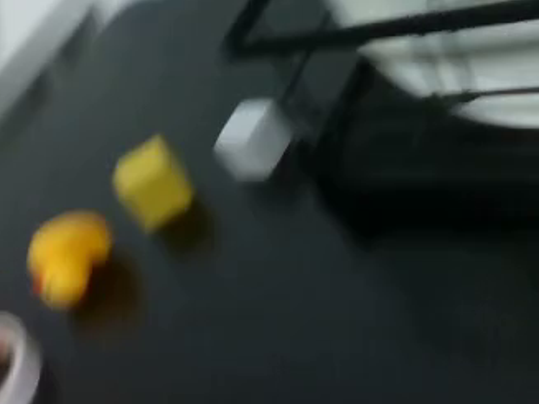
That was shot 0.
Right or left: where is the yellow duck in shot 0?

Left.

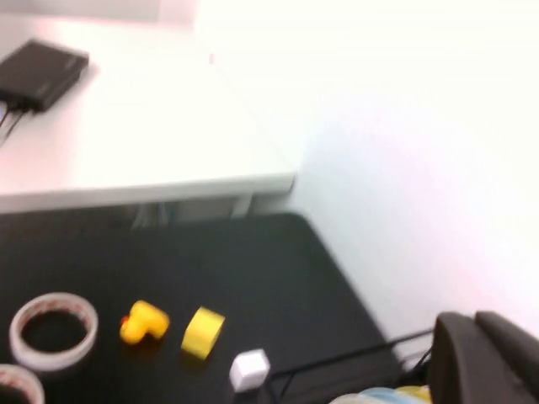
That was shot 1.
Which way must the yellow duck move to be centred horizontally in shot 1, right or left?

Right.

